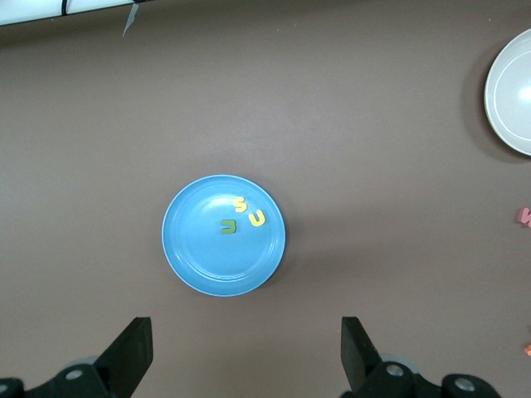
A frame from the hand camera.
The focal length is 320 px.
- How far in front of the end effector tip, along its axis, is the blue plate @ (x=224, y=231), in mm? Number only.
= 364
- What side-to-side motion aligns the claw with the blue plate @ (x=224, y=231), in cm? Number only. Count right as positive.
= -6.2
